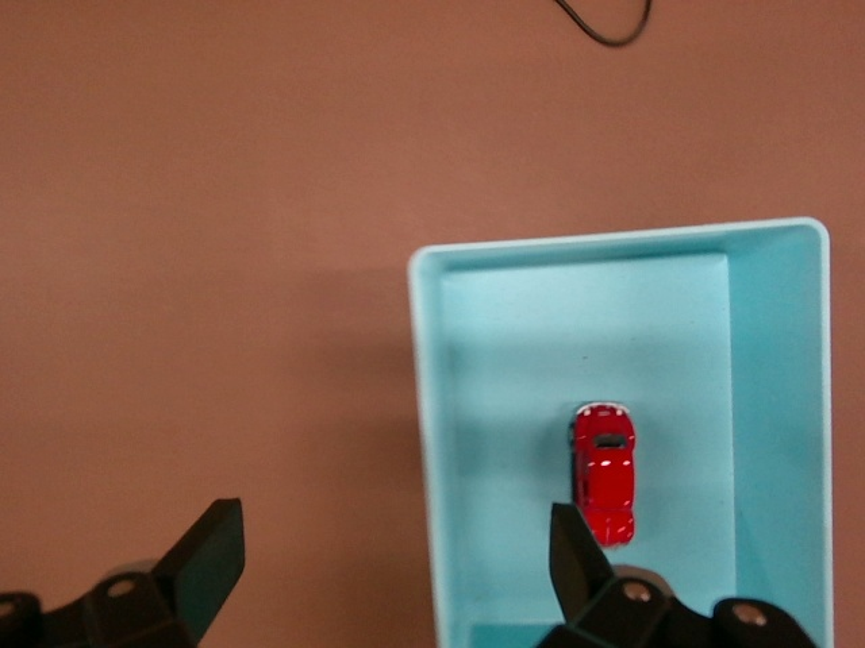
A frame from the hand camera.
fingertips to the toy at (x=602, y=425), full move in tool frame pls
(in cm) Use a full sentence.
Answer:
The TCP reaches the toy at (x=602, y=425) after a tool-frame translation of 13.4 cm right, 3.8 cm down and 21.3 cm forward.
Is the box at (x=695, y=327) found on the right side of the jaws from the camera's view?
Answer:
Yes.
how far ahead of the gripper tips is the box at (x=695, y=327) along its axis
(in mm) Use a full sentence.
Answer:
Along the gripper's pointing direction, the box at (x=695, y=327) lies ahead of the fingertips by 236 mm.
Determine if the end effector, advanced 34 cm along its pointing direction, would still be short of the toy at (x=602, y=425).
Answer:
No.
